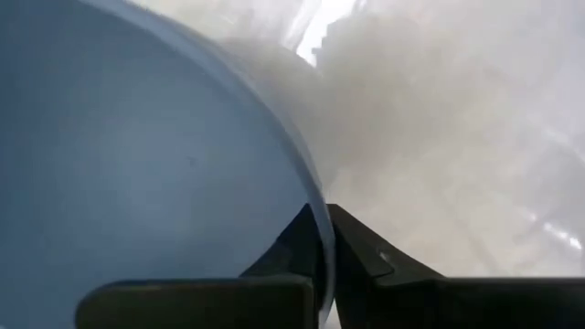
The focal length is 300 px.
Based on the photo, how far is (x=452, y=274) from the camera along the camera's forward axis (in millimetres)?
165

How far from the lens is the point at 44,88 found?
0.348 ft

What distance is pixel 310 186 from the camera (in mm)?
81

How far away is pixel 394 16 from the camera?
0.13 metres

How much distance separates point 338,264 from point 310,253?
0.02 meters

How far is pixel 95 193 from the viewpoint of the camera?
0.419 ft

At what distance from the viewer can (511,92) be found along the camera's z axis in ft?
0.44

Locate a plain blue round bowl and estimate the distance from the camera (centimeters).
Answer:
(137, 156), 12.2 centimeters

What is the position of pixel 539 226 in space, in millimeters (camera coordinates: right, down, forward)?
(124, 30, 148)

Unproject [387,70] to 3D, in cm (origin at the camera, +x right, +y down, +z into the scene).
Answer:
(4.3, -4.6, 13.9)

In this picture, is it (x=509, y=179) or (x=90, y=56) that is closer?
(x=90, y=56)

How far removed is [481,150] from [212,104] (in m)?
0.13

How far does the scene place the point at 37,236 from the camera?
0.12 meters

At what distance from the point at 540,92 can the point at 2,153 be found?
0.746 ft

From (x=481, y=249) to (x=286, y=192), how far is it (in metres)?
0.12

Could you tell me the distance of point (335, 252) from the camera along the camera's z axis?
0.08 metres

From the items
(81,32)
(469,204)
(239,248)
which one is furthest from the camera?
(469,204)
